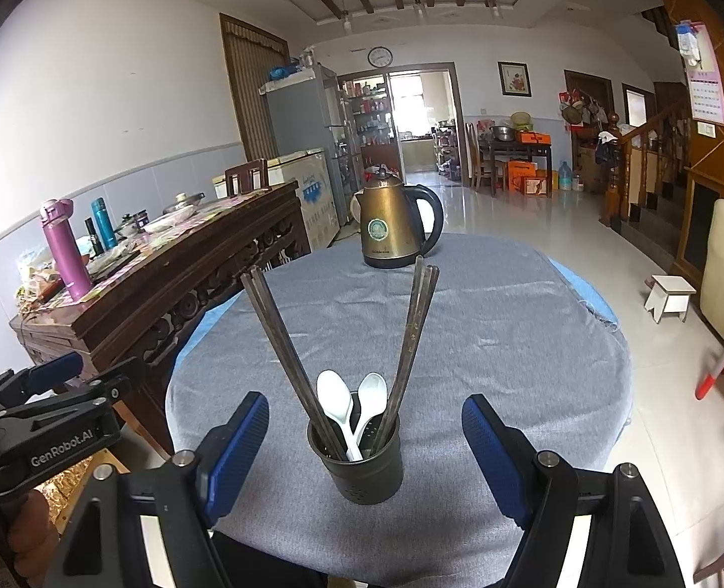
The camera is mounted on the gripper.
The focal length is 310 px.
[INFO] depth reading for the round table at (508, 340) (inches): 17.5
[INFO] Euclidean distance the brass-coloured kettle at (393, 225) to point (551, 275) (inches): 15.0
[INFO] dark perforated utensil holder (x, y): (364, 463)
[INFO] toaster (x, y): Can't see any toaster.
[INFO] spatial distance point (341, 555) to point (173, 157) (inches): 87.1
